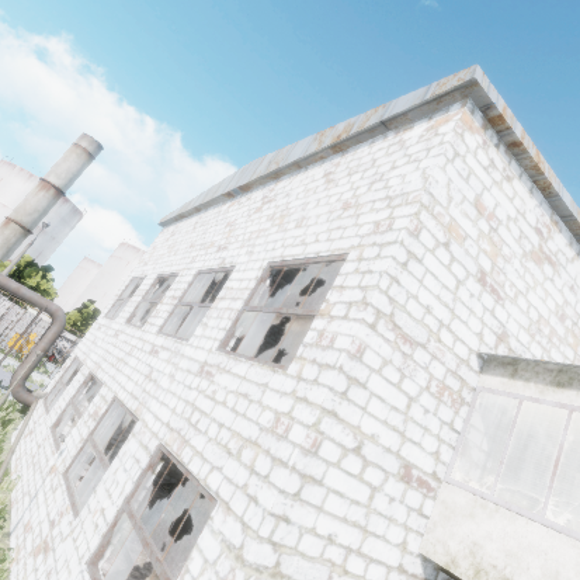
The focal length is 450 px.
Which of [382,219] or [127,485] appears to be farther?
[127,485]

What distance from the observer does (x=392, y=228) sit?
662 cm

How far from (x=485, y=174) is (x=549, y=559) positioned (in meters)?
5.50

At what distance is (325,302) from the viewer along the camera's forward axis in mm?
6902

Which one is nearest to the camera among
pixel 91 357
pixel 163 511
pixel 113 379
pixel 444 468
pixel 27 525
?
pixel 444 468

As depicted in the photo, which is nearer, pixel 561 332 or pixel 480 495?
pixel 480 495

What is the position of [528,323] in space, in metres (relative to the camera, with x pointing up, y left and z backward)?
(-0.60, -4.36, -7.85)

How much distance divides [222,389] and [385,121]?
19.4ft

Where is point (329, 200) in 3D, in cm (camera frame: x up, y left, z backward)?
(187, -85, -908)

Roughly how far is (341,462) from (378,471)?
25.6 inches

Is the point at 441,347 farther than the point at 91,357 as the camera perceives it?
No

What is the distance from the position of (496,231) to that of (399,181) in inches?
74.9

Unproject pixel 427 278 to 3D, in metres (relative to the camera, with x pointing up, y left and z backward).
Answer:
(0.18, -2.08, -6.55)

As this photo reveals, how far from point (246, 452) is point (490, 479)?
9.89m

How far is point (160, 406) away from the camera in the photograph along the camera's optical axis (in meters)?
9.54

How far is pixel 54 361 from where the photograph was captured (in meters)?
57.6

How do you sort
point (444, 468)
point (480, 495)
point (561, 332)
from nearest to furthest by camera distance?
point (480, 495) → point (444, 468) → point (561, 332)

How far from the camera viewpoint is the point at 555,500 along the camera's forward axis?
8410 mm

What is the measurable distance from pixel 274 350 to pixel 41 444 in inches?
507

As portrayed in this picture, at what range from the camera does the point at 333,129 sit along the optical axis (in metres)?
10.6

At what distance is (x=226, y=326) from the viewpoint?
30.6ft

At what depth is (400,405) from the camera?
6.27m

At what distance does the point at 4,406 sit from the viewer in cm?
2346
